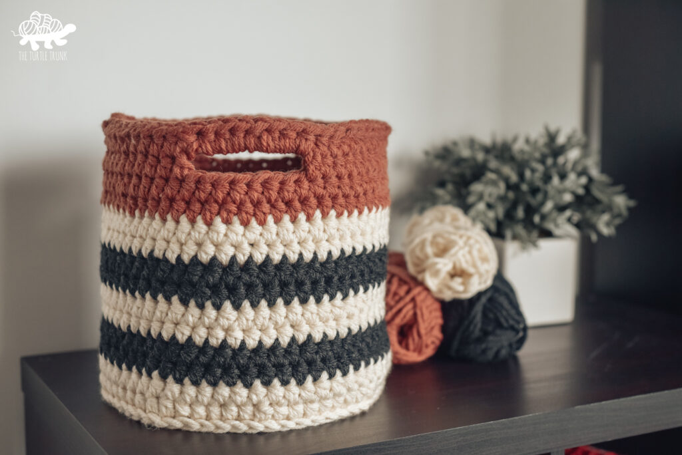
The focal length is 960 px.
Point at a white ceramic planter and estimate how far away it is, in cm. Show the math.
Pixel: (542, 278)
Endpoints: (515, 241), (565, 322)
Apparent size = √((565 - 515)² + (322 - 241)²) = 95 px
Actual size ≈ 10.3 cm
Depth = focal length × actual size / apparent size = 960 × 10.3 / 95 = 104.1 cm
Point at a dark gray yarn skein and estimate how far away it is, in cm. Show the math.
Pixel: (484, 324)
Endpoints: (439, 349), (518, 306)
Apparent size = √((518 - 439)² + (349 - 306)²) = 90 px
Actual size ≈ 8.6 cm
Depth = focal length × actual size / apparent size = 960 × 8.6 / 90 = 91.7 cm
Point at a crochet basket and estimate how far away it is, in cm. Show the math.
Pixel: (244, 272)
Endpoints: (232, 430), (254, 116)
Apparent size = √((254 - 232)² + (430 - 116)²) = 315 px
Actual size ≈ 25.0 cm
Depth = focal length × actual size / apparent size = 960 × 25.0 / 315 = 76.2 cm
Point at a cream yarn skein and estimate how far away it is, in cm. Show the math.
Pixel: (450, 253)
Endpoints: (414, 216), (484, 289)
Apparent size = √((484 - 414)² + (289 - 216)²) = 101 px
Actual size ≈ 9.7 cm
Depth = focal length × actual size / apparent size = 960 × 9.7 / 101 = 92.2 cm
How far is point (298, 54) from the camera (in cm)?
102.2
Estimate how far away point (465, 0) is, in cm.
110.1
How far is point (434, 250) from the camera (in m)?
0.925
